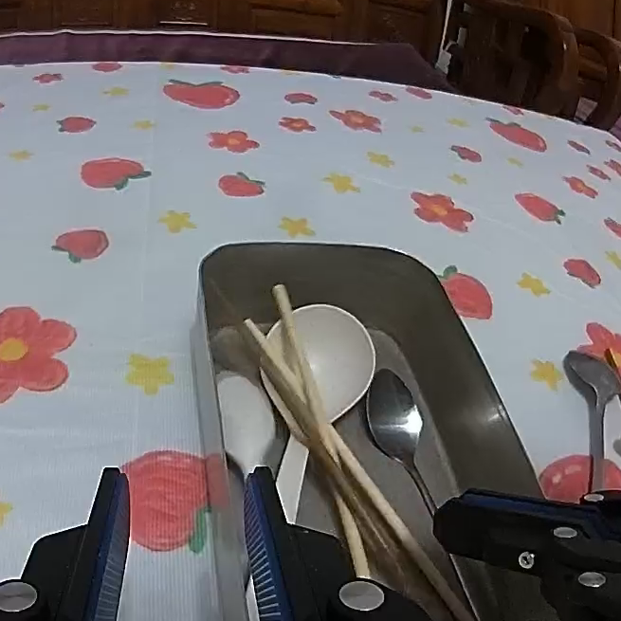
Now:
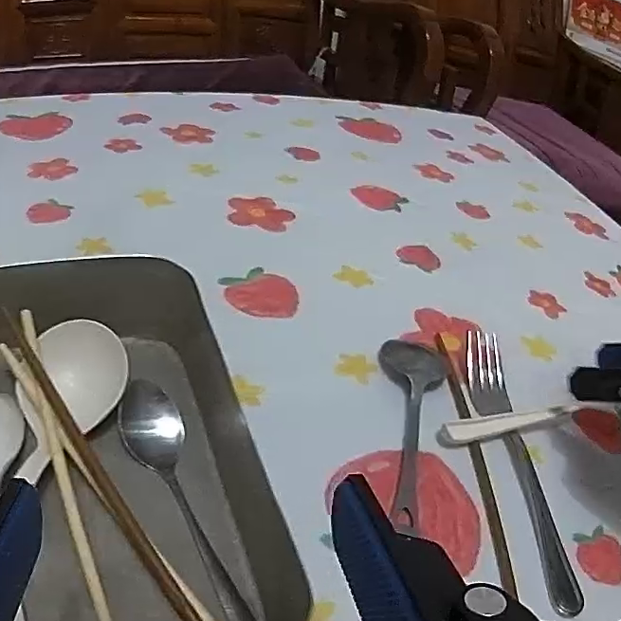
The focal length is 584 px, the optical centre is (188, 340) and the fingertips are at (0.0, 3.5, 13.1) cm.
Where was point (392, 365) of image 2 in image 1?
[580, 375]
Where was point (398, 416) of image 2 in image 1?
[583, 423]
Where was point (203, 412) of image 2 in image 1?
[433, 406]
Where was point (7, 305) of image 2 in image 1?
[255, 281]
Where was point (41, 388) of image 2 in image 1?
[297, 369]
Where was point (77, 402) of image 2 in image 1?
[327, 387]
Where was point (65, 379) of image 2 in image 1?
[315, 363]
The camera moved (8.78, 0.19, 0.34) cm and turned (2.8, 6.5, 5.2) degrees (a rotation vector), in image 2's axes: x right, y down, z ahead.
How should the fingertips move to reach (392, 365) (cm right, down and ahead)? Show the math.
In image 1: (580, 375)
Lens distortion: too large to triangulate
Estimated depth ≈ 31.9 cm
Right of the camera ≈ 11.7 cm
Down from the camera ≈ 1.4 cm
From the fingertips = (right, down, depth) − fingertips = (11.7, 1.4, 31.9) − (0.0, 3.5, 13.1) = (11.7, -2.1, 18.8) cm
Between the fingers? no
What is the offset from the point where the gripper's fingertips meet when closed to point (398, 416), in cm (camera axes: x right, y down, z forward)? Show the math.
In image 1: (583, 423)
Lens distortion: too large to triangulate
Estimated depth ≈ 29.9 cm
Right of the camera ≈ 11.3 cm
Down from the camera ≈ 4.1 cm
From the fingertips = (right, down, depth) − fingertips = (11.3, 4.1, 29.9) − (0.0, 3.5, 13.1) = (11.3, 0.6, 16.8) cm
Between the fingers? no
